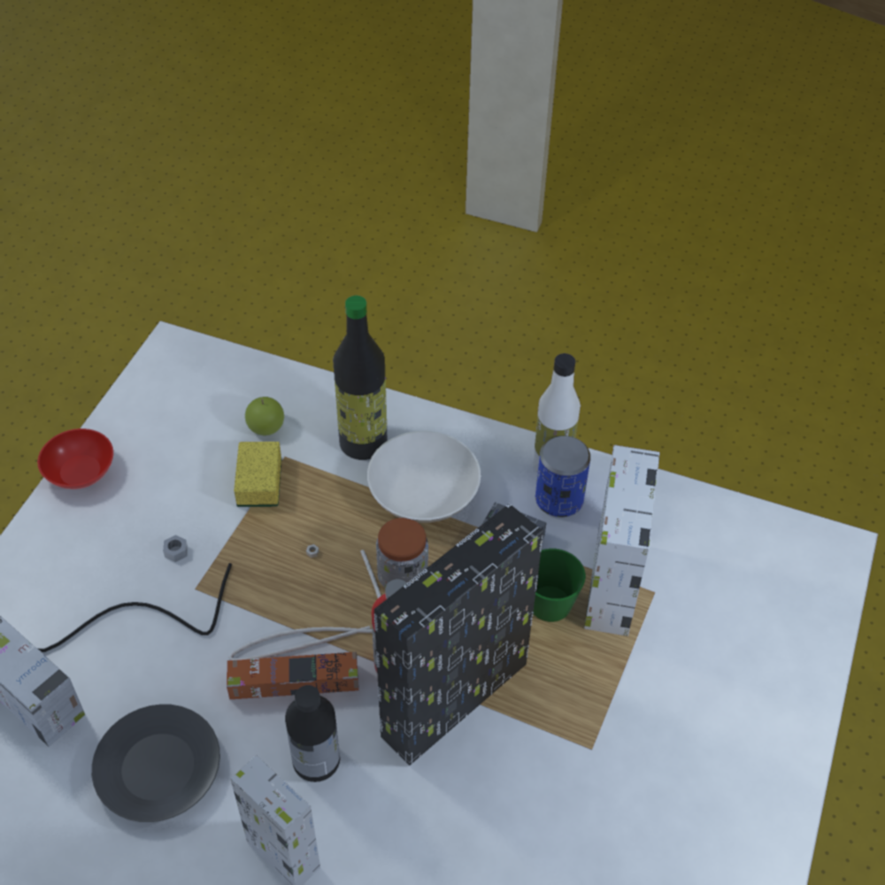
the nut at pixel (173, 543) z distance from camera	1.86 meters.
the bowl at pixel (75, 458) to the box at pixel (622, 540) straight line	0.87 meters.
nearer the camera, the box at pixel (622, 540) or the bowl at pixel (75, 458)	The box.
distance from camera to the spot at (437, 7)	3.90 meters.
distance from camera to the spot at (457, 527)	1.90 meters.
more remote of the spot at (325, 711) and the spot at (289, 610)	The spot at (289, 610).
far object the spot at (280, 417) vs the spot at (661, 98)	The spot at (661, 98).
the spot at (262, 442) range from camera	1.94 meters.
